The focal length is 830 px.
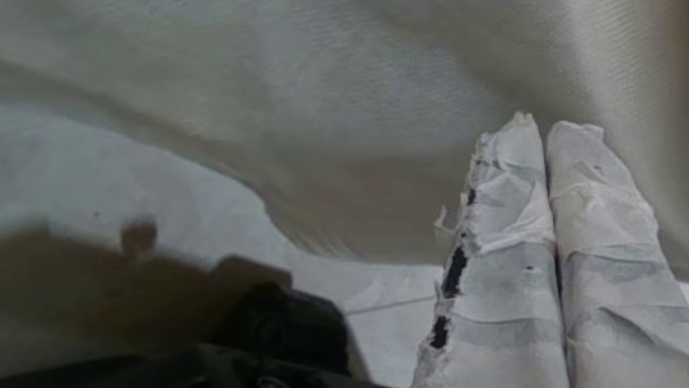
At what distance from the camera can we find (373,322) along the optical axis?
0.77 meters

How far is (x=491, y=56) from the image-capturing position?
6.05 inches

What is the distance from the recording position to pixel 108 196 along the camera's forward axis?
0.65 metres

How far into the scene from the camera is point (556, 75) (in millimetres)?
150

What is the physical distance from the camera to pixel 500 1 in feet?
0.48

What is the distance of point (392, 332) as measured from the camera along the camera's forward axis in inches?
30.91

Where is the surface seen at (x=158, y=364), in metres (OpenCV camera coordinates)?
(-0.105, 0.099, 0.497)

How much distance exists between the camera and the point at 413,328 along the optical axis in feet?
2.58

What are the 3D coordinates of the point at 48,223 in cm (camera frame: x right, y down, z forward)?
(-21.1, 2.2, 64.2)

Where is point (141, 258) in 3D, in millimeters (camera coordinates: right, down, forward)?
(-155, 51, 679)

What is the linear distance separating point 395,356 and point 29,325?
316 mm

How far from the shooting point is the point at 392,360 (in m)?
0.79

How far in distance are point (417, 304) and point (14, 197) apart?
13.82 inches

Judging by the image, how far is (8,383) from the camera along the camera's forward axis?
2.001 feet
